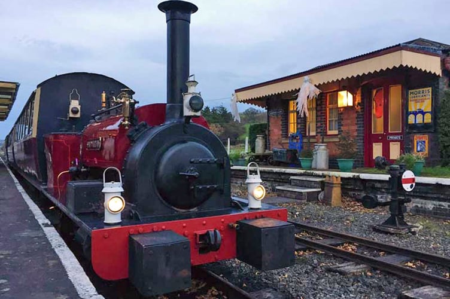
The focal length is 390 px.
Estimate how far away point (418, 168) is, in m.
8.844
